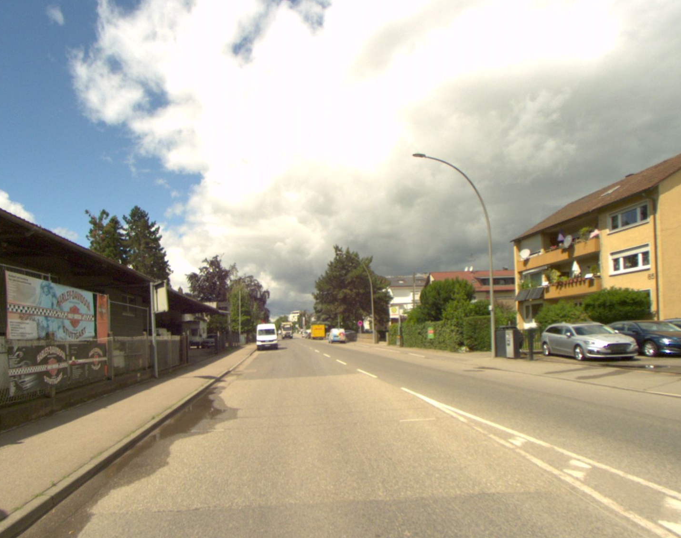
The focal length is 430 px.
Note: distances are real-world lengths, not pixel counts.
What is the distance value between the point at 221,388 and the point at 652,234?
27490 mm

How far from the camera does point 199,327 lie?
42400 millimetres

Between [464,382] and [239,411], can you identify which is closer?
[239,411]

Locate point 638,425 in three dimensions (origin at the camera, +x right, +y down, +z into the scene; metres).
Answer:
(4.79, 2.60, 7.48)

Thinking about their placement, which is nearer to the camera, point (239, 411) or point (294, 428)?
point (294, 428)

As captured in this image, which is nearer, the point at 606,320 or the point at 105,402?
the point at 105,402

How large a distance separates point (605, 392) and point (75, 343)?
13670mm

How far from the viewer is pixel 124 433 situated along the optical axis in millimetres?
6491

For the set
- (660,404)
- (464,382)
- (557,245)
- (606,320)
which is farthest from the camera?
(557,245)

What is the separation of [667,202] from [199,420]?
1185 inches

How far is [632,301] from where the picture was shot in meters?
27.2

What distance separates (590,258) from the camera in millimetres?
35680

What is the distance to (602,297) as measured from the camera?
28221 millimetres

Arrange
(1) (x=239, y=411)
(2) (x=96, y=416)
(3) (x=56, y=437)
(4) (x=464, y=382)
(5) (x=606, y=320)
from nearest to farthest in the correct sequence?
1. (3) (x=56, y=437)
2. (2) (x=96, y=416)
3. (1) (x=239, y=411)
4. (4) (x=464, y=382)
5. (5) (x=606, y=320)

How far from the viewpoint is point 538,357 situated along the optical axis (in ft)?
69.9

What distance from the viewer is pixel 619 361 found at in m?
18.0

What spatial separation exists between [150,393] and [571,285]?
32571mm

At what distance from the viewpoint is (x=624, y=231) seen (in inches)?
1216

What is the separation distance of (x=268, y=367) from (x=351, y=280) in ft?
119

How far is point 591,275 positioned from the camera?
32548 mm

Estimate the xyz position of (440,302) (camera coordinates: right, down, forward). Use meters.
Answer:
(6.21, 2.35, 29.24)

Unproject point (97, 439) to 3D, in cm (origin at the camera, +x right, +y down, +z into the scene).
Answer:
(-385, 265, 610)

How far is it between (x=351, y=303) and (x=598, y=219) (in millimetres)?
29184
